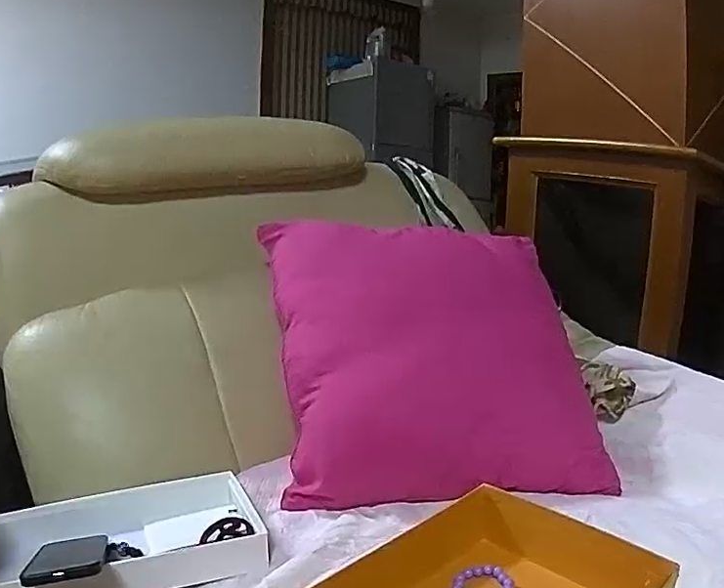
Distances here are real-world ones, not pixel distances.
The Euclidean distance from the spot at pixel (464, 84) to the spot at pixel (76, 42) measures 356cm.
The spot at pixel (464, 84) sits 569cm from the camera.
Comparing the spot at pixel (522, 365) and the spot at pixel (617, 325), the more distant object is the spot at pixel (617, 325).
